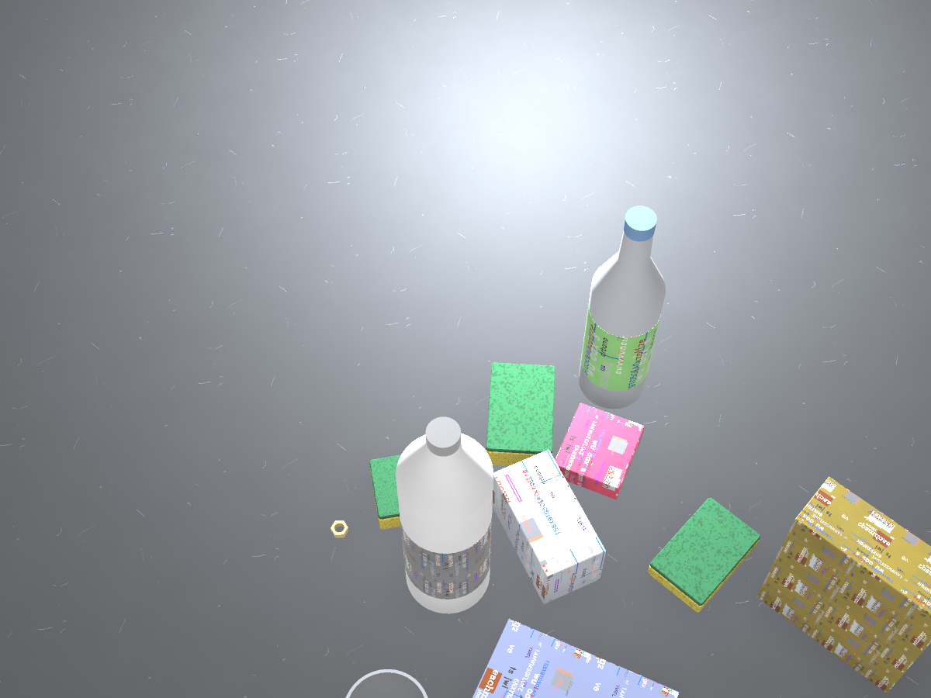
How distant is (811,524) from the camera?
121.0 cm

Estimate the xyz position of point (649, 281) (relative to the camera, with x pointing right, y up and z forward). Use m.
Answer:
(0.183, 0.068, 1.320)

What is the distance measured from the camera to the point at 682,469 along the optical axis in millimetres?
1455

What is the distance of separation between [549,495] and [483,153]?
0.526 m

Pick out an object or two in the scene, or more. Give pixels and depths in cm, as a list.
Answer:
- box [854, 584]: 122.0 cm

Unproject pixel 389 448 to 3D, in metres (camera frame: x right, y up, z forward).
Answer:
(-0.085, -0.110, 1.469)

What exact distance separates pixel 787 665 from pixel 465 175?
0.714m

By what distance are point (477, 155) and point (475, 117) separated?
6.4 cm

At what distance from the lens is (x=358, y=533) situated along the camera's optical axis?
1.415 metres

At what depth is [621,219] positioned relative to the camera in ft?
5.374

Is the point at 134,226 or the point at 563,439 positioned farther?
the point at 134,226

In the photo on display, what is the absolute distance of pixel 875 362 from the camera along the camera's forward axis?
1.527 meters

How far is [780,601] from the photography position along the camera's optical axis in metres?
1.346

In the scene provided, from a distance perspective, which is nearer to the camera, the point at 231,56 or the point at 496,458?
the point at 496,458

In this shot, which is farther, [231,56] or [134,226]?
[231,56]

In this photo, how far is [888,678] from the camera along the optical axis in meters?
1.297

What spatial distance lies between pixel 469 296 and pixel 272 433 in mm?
287

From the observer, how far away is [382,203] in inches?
65.02
